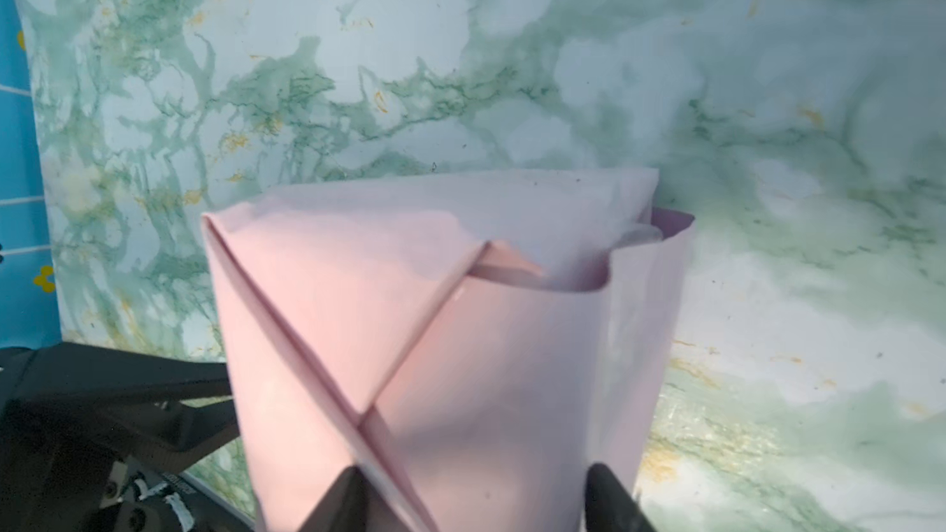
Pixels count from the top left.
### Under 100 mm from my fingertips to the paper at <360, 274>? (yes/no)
yes

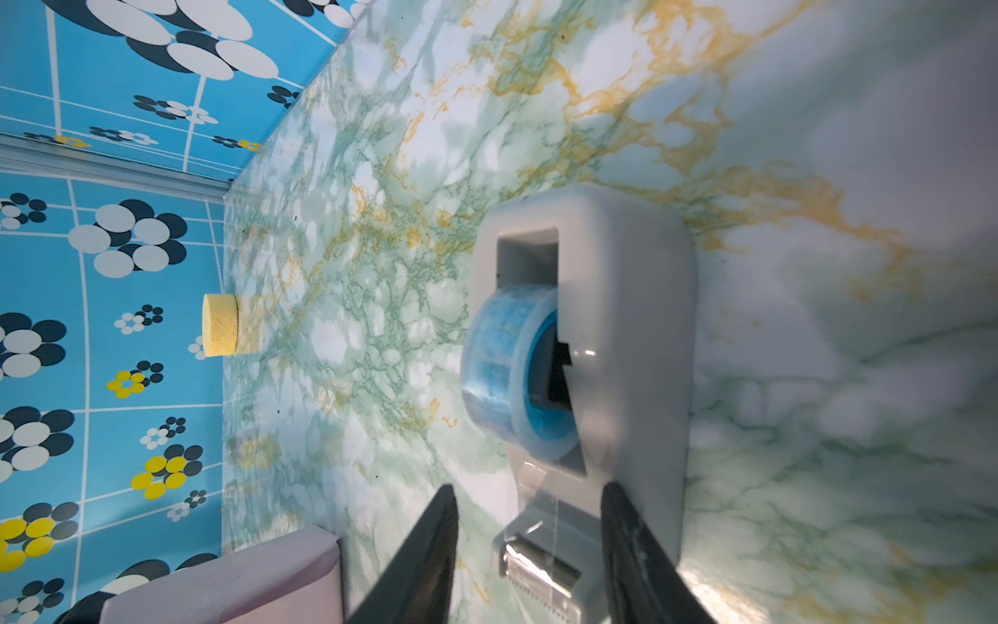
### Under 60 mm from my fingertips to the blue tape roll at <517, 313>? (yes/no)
yes

